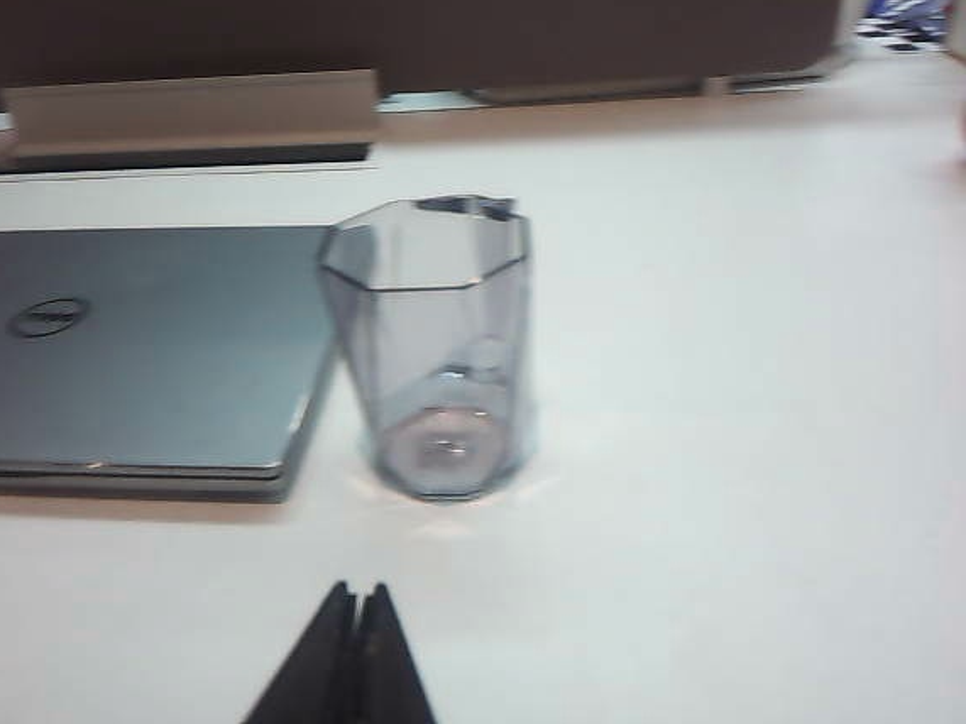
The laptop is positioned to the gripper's left.
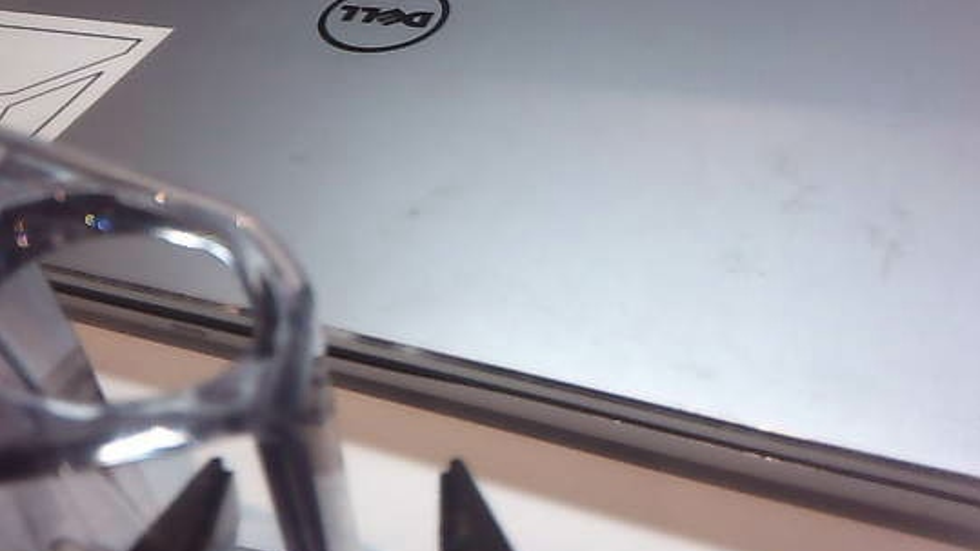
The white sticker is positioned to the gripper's left.
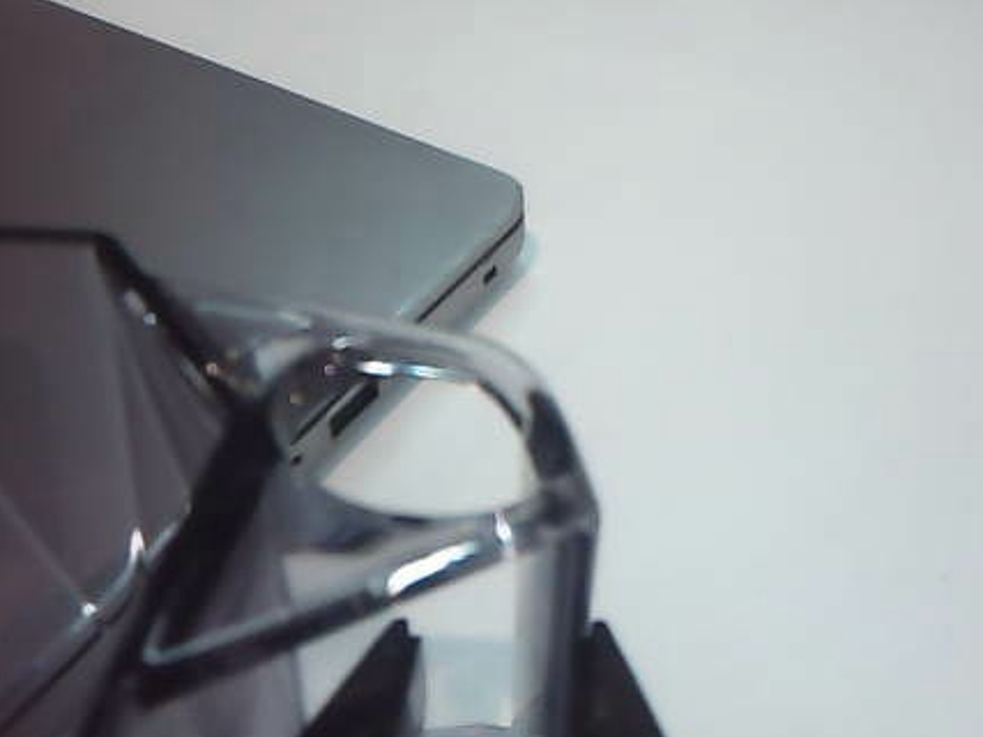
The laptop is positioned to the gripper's left.
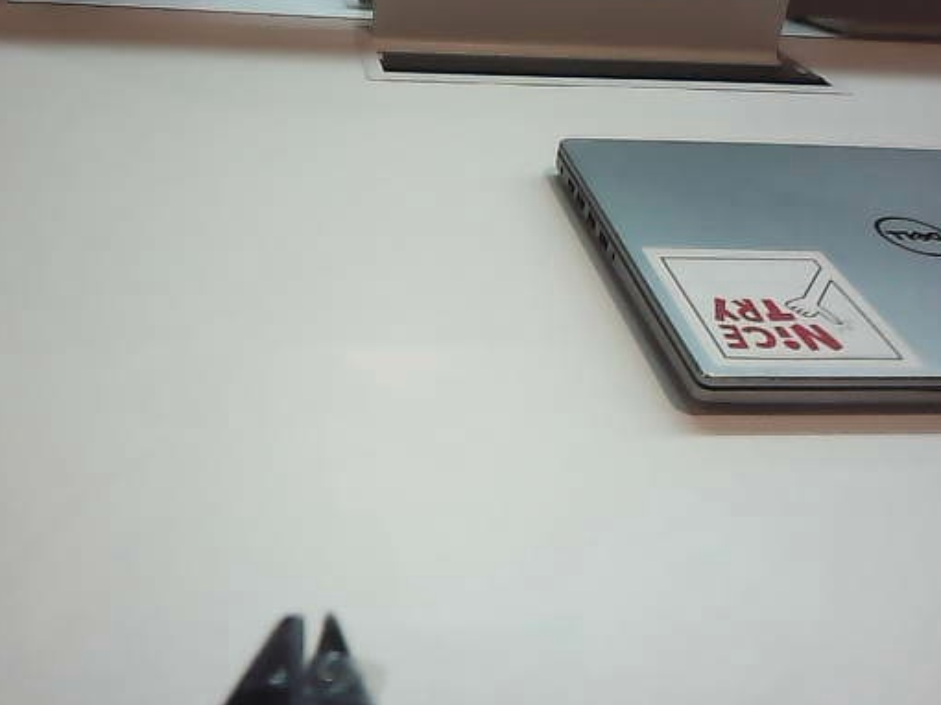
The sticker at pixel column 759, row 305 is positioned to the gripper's right.
